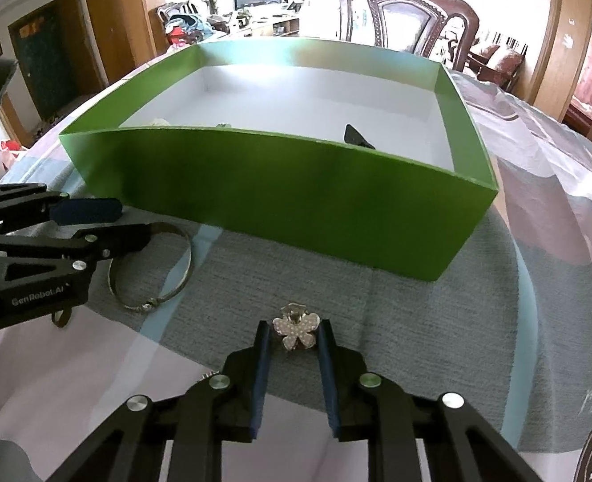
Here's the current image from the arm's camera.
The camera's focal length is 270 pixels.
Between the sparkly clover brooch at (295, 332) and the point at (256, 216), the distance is 6.3 cm.
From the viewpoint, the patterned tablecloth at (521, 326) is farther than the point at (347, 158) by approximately 2.0 cm.
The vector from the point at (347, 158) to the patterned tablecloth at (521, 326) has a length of 14.4 cm.
